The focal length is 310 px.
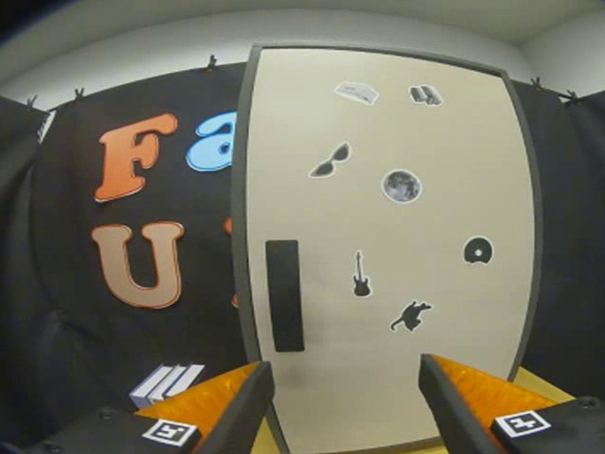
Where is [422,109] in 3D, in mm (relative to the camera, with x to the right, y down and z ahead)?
(125, -150, 303)

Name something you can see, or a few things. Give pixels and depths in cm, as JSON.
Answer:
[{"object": "cabinet door", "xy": [391, 361], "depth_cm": 30.4}, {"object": "dark vertical handle", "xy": [284, 295], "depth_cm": 29.7}]

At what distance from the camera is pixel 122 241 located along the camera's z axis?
790 mm

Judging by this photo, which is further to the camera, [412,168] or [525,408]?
[412,168]

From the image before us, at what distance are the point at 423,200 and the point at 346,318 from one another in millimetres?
158

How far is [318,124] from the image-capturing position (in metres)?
0.301

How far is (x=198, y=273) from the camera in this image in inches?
30.94

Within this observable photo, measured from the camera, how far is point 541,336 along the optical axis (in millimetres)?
756

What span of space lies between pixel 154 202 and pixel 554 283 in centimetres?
125.7

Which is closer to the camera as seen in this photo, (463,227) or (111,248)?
(463,227)

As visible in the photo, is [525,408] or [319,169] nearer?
[525,408]

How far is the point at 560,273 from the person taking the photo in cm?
75.6

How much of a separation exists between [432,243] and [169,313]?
0.731m

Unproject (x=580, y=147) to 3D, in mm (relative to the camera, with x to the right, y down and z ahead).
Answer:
(975, -373, 764)

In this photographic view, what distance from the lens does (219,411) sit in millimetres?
94

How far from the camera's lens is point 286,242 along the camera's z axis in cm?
29.7

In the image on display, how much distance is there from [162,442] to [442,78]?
41.8 centimetres

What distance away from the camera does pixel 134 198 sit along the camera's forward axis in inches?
31.90
